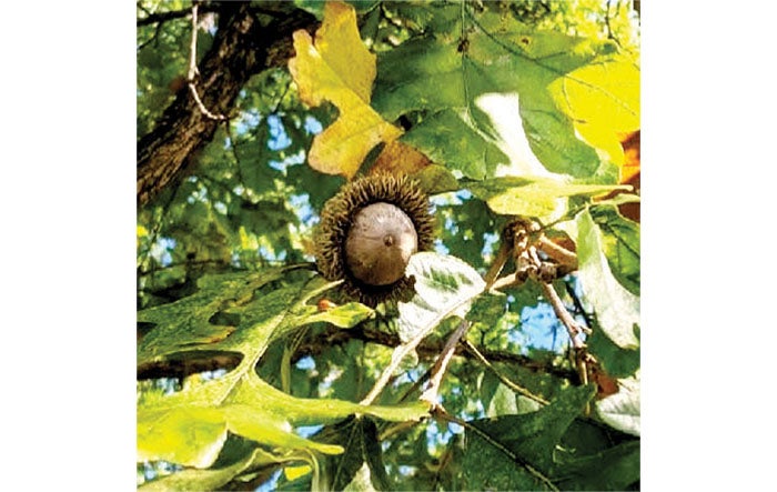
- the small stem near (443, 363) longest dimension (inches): 1
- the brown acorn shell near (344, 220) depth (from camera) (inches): 23
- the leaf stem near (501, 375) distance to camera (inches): 23
